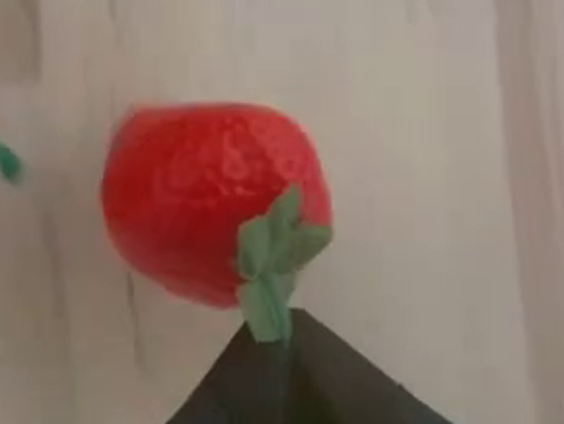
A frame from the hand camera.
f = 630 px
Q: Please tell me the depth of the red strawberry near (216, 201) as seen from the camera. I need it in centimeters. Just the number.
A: 10.5
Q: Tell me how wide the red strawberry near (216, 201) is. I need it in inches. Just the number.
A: 1.7
